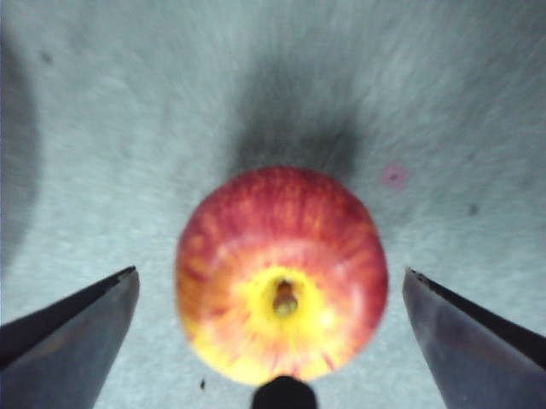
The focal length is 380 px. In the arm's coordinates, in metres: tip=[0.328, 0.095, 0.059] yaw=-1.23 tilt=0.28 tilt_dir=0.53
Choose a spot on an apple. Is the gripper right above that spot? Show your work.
Apple: at (281, 273)
Spot straight below the gripper: (279, 277)
Offset right in the image ~ 0.001 m
Offset up in the image ~ 0.007 m
Image right, in the arm's axes = (cos(yaw), sin(yaw)) = (cos(-1.23), sin(-1.23)) = (0.334, -0.942)
Image up, in the arm's axes = (-sin(yaw), cos(yaw)) = (0.942, 0.334)
Move = offset right * image right + offset up * image up = 0.001 * (0.334, -0.942) + 0.007 * (0.942, 0.334) = (0.007, 0.001) m
Goal = tip + move = (0.328, 0.095) + (0.007, 0.001) = (0.335, 0.096) m
Distance to move = sqrt(0.007**2 + 0.001**2) = 0.007 m
Lined up (within 0.02 m)? 0.007 < 0.02, so yes
